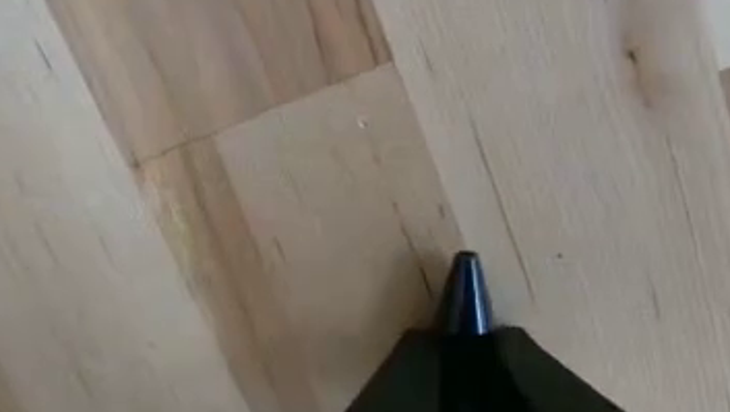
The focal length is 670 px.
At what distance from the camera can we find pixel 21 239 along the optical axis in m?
0.094

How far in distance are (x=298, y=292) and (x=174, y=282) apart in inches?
0.68

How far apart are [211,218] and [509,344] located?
4.5 centimetres

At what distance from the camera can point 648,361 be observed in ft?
0.313

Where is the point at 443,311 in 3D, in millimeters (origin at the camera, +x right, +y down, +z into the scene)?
(11, 15, 94)

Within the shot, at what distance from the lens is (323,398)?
98 mm

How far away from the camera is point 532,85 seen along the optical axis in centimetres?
8.6

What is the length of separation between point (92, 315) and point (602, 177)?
0.074 meters

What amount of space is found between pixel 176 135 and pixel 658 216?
2.58 inches

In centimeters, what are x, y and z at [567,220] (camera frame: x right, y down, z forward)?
(2.8, 0.2, 9.0)

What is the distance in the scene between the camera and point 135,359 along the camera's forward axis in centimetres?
9.8

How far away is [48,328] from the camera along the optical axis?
97mm

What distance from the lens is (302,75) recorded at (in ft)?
0.286

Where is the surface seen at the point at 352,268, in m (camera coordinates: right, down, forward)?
(-0.002, 0.009, 0.093)

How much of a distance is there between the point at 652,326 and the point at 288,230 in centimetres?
5.4

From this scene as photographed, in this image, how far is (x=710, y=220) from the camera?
0.294ft

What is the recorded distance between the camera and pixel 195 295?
9.5 centimetres
